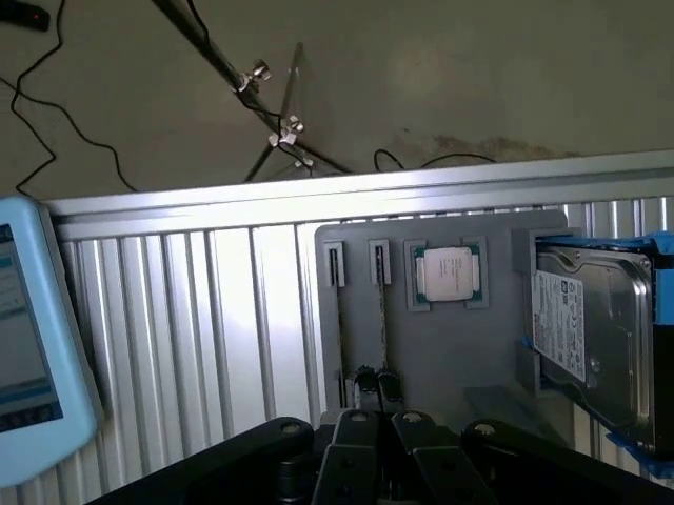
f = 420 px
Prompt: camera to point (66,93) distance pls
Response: 1.243 metres

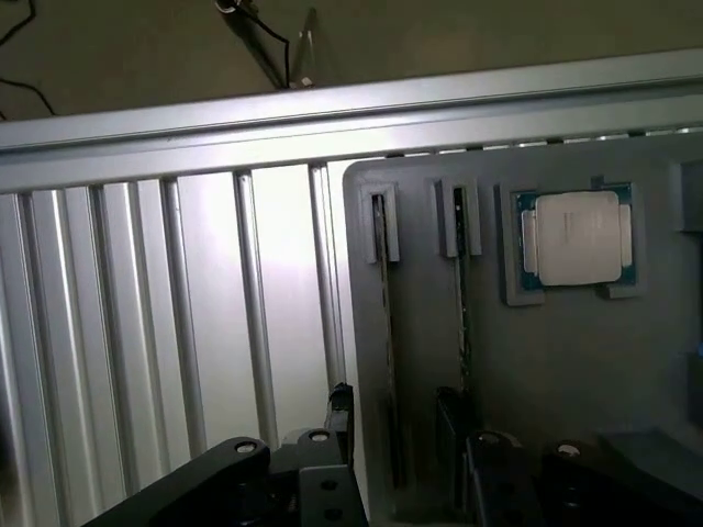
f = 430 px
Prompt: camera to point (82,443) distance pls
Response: 0.235 metres

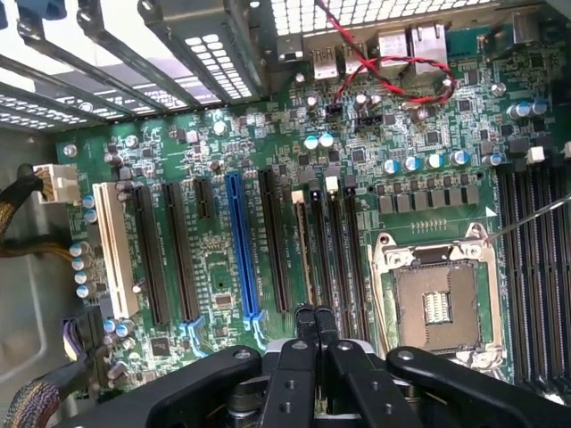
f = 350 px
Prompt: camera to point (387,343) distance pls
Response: 0.222 metres

